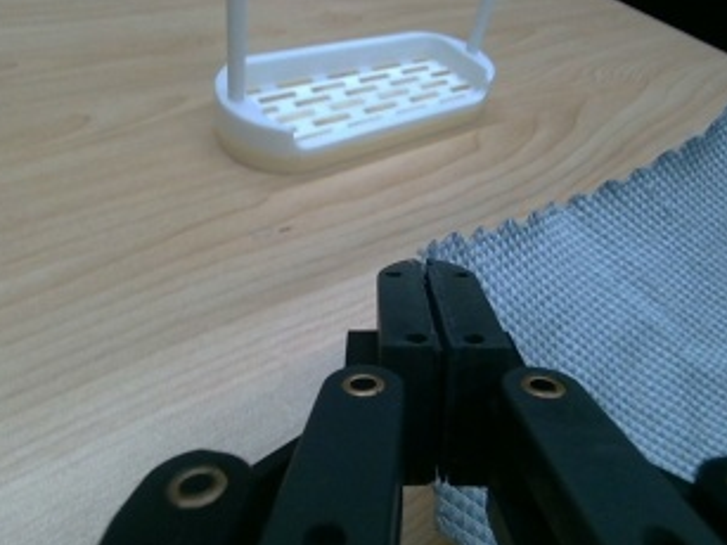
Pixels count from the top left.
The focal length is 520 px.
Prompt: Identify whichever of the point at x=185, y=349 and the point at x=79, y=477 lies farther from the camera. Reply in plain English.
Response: The farther one is the point at x=185, y=349.

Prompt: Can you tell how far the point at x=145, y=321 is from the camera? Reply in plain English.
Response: That's 18.2cm.

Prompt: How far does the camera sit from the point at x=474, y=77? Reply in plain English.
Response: Its depth is about 30.7cm.

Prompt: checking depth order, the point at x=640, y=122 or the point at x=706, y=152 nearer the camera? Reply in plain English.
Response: The nearer one is the point at x=706, y=152.

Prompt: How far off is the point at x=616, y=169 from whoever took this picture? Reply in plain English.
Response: I'd say 29.5cm.

